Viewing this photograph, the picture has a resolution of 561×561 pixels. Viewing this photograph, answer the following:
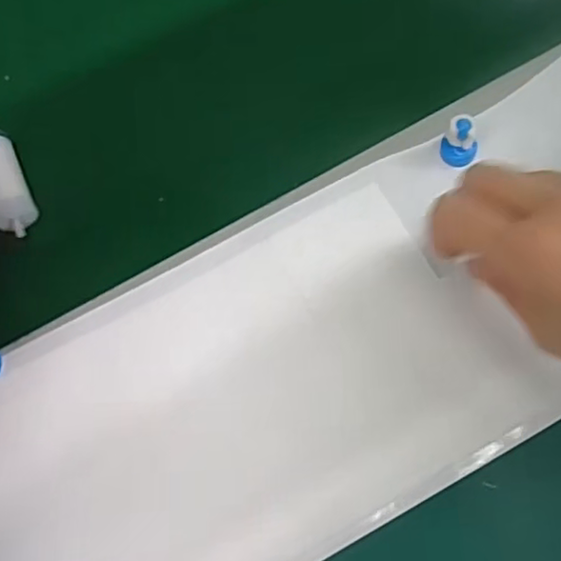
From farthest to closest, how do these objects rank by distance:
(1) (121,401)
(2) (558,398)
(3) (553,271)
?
(1) (121,401) → (2) (558,398) → (3) (553,271)

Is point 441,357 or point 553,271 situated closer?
point 553,271

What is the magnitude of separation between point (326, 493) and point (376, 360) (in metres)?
0.06

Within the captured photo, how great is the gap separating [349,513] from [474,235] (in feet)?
0.43

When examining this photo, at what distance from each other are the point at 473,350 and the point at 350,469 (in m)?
0.08

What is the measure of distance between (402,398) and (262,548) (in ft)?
0.28

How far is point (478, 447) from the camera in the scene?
0.27m

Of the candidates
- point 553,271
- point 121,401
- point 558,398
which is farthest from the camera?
point 121,401

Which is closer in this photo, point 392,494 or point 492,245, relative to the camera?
point 492,245

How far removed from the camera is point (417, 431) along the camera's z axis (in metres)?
0.28

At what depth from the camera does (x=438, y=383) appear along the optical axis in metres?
0.28

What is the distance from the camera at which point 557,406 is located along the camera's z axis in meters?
0.27

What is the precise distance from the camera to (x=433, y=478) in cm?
27.1

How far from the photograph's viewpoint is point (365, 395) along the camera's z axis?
28.6 centimetres

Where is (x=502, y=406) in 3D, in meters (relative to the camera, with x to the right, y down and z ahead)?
(0.097, 0.055, 0.271)

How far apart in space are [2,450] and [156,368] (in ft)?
0.25

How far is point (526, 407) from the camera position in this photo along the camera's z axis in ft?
0.88

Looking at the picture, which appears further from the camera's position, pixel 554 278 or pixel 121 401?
pixel 121 401

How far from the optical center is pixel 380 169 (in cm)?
32.4

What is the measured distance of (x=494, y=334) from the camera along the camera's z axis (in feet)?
0.91

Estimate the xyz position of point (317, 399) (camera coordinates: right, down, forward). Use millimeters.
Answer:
(17, 54, 289)

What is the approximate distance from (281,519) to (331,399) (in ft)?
0.18

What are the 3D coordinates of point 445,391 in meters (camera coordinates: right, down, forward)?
(0.073, 0.050, 0.278)
